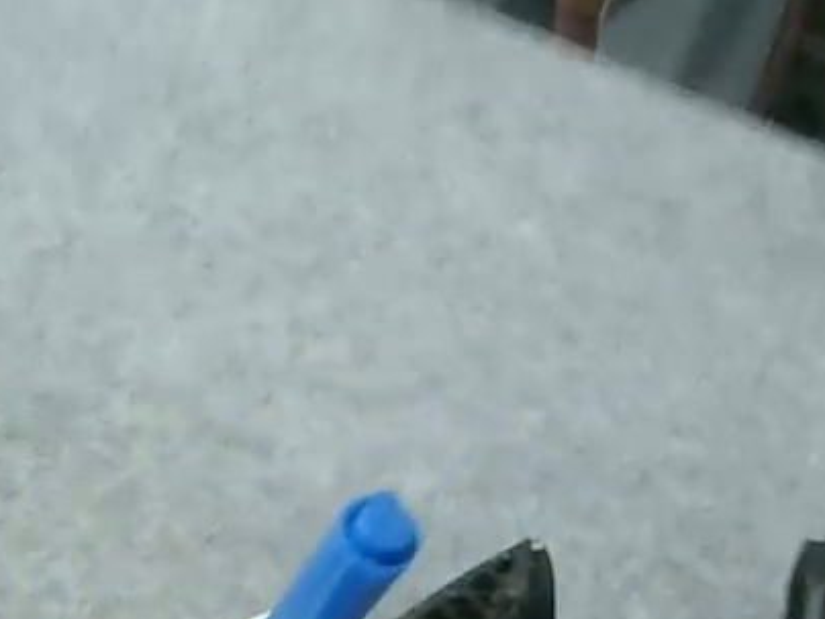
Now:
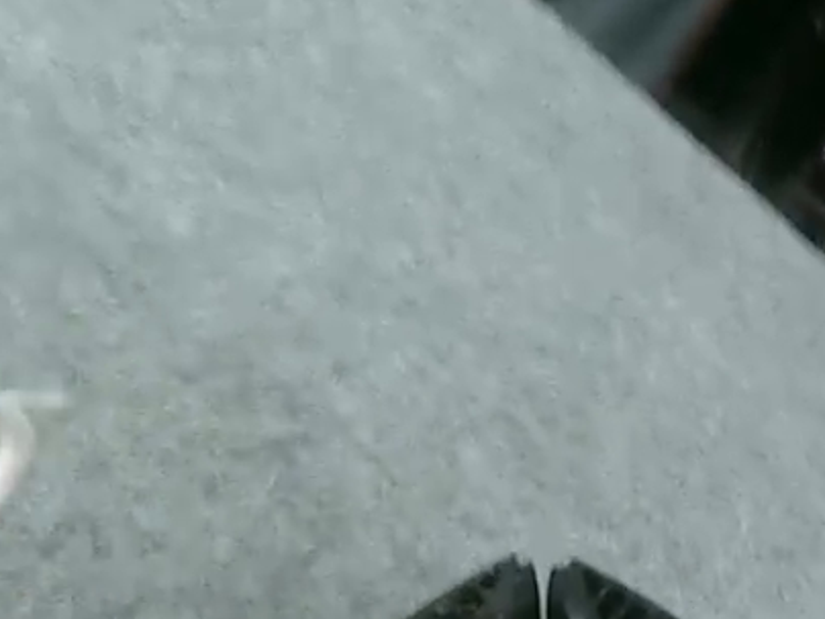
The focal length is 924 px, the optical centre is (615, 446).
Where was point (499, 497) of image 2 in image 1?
out of view
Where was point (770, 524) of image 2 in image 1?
out of view
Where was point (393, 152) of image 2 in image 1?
[503, 310]
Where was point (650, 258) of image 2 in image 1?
[788, 315]
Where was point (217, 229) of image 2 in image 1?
[366, 460]
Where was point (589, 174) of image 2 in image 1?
[703, 246]
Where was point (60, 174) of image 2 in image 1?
[228, 460]
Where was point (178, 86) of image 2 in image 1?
[302, 328]
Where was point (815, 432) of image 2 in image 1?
out of view
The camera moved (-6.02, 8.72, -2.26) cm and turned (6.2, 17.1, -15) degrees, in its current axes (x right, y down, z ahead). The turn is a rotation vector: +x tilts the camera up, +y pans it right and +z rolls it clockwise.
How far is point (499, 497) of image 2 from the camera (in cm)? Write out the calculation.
Match in image 1: out of view, so can't triangulate
Depth by eye ≈ 36.6 cm
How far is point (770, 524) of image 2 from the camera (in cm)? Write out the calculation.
Match in image 1: out of view, so can't triangulate
Depth by eye ≈ 42.9 cm
